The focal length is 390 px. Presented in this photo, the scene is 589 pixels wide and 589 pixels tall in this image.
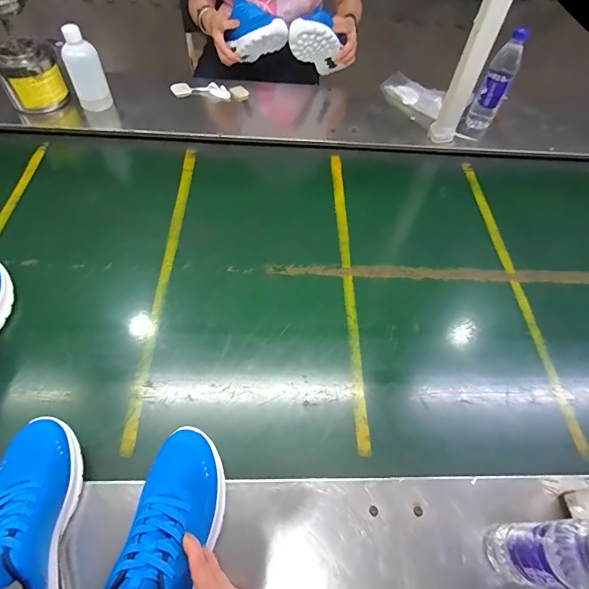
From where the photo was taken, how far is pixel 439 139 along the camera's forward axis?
3.228 ft

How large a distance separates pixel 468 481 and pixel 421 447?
0.242ft

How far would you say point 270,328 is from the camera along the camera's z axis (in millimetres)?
687

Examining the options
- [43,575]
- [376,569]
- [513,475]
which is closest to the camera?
[43,575]

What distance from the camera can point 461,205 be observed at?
113.0cm

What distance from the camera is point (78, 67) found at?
88.4 cm

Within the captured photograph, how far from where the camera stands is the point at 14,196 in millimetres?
826

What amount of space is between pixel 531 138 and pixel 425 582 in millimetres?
1116

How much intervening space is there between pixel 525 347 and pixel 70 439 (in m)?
0.749

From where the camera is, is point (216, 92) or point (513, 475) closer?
point (513, 475)

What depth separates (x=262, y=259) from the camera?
78.7 cm

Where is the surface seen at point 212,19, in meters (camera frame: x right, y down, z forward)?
(-0.216, -0.725, 1.025)

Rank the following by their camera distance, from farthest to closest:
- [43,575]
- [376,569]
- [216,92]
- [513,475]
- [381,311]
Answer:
[216,92]
[381,311]
[513,475]
[376,569]
[43,575]

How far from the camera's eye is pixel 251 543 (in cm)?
50.1

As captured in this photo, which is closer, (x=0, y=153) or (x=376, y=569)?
(x=376, y=569)

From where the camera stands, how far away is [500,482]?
0.549 meters

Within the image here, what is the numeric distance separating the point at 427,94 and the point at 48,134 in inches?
38.80

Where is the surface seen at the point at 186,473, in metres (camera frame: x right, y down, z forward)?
(-0.135, 0.223, 0.486)

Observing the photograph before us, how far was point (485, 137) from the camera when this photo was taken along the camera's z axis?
108.3 centimetres

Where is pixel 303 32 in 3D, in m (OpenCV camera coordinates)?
(0.021, -0.587, 0.872)

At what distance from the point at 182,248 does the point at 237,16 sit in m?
0.620

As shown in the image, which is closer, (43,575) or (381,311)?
(43,575)

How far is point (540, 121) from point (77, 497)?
4.666ft
